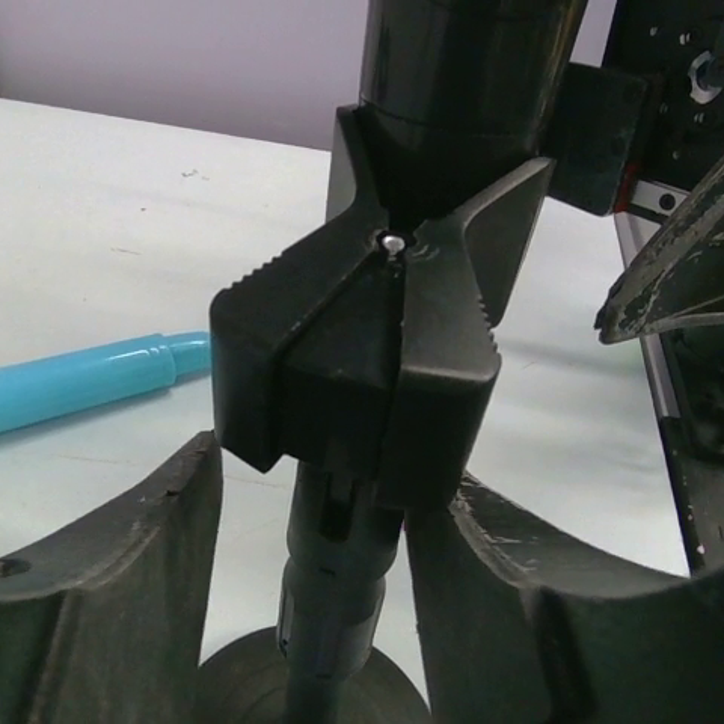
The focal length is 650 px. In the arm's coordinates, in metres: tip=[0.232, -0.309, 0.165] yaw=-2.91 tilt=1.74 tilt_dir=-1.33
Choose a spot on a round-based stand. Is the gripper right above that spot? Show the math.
Round-based stand: pixel (245, 671)
Going straight down, the gripper lands at: (311, 445)
Offset right in the image ≈ -0.020 m
Offset up in the image ≈ 0.016 m (measured in the arm's xy plane; from this camera angle, the point appears below the landing spot)
Image right, in the arm's axes = (cos(yaw), sin(yaw)) = (cos(-2.91), sin(-2.91)) = (-0.973, -0.230)
Image up, in the arm's axes = (-sin(yaw), cos(yaw)) = (0.230, -0.973)
Move = offset right × image right + offset up × image up = -0.020 × (-0.973, -0.230) + 0.016 × (0.230, -0.973) = (0.023, -0.011) m
Goal = tip + move = (0.232, -0.309) + (0.023, -0.011) = (0.255, -0.320) m
Length of the move = √(0.023² + (-0.011)²) = 0.025 m
Lined up (within 0.02 m)? 0.025 ≥ 0.02, so no
